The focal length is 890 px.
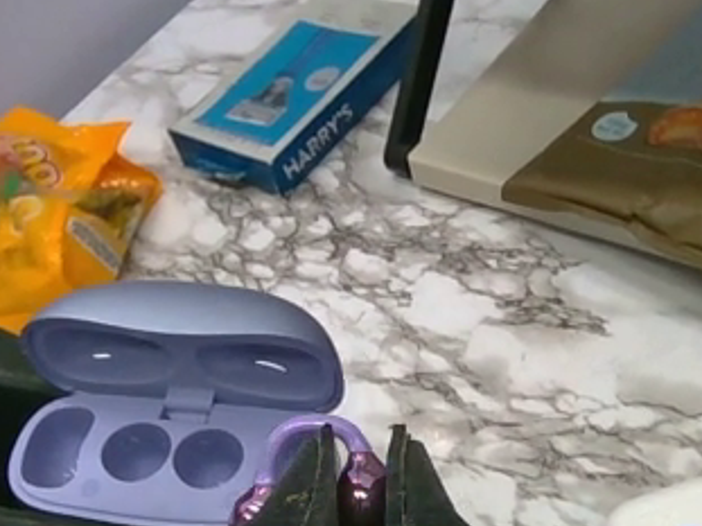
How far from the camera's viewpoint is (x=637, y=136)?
0.517 m

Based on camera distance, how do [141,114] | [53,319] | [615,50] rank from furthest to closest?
[141,114] > [615,50] > [53,319]

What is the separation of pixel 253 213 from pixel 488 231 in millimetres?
178

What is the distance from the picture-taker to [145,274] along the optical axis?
0.638 metres

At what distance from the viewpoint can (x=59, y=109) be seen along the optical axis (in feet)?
2.809

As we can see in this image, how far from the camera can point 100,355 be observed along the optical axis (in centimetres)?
17.2

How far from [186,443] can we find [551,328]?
35.8cm

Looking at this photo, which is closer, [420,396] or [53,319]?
[53,319]

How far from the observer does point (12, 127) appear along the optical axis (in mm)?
699

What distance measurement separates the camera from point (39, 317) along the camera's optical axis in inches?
6.63

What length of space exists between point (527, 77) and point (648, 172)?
0.510 ft

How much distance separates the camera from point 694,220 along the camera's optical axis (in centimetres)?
44.7

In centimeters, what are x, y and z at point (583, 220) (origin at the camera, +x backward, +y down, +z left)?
(-51.4, -2.5, -13.6)

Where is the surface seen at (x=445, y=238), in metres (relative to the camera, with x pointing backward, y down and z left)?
(-0.571, -0.015, -0.061)

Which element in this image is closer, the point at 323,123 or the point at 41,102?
the point at 323,123

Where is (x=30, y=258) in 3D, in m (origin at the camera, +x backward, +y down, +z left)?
(-0.591, -0.002, 0.208)

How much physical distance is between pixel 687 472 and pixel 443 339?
0.524 feet

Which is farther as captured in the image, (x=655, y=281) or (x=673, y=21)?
(x=673, y=21)

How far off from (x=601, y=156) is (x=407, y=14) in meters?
0.249

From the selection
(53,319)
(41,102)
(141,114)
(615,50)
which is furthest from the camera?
(41,102)

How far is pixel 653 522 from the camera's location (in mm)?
377

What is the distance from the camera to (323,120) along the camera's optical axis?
655 mm

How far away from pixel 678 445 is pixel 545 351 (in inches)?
3.66
